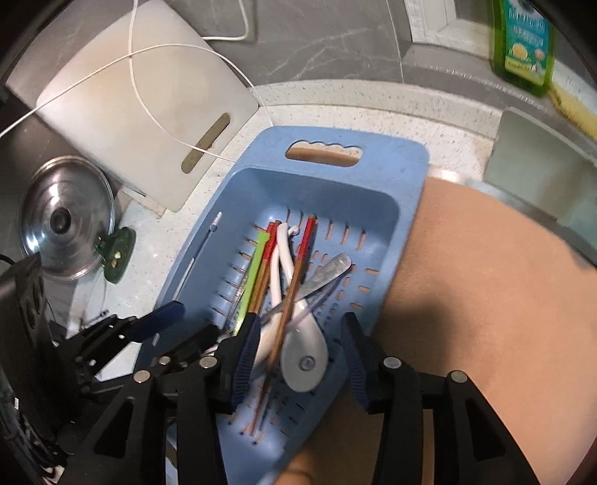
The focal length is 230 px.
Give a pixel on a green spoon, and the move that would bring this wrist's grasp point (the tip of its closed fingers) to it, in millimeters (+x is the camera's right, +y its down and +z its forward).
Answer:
[252, 276], offset (-51, -19, 107)

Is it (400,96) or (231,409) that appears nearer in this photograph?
(231,409)

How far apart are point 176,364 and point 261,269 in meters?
0.143

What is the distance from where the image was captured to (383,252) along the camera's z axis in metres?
0.203

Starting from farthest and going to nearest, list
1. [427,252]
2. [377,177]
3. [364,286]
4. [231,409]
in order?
[364,286]
[427,252]
[377,177]
[231,409]

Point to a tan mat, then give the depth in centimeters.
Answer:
(485,298), 14.2 centimeters

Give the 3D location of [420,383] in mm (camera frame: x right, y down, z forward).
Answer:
(41, 42, 63)

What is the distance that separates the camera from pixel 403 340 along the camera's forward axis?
16.2 centimetres

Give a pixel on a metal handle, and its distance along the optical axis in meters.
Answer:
(328,276), 0.200 meters

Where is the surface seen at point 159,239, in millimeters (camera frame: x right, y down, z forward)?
(-250, -36, 357)

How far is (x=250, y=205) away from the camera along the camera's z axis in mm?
245

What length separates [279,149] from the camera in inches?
8.10

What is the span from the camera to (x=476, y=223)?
166 millimetres

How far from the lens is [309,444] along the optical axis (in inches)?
6.00

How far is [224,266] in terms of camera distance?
244mm

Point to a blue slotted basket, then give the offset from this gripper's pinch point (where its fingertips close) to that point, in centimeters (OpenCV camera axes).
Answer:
(392, 149), offset (7.4, -12.6, 3.2)

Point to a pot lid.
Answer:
(63, 223)

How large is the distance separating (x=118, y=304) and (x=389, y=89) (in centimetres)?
60.5

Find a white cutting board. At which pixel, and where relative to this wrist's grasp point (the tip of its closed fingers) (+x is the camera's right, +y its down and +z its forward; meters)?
(141, 111), offset (-0.245, -0.265, 0.108)

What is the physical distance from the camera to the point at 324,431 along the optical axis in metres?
0.154

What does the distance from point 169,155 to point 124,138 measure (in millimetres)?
89

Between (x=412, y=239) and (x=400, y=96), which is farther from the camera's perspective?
(x=400, y=96)

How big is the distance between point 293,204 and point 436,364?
0.203 meters
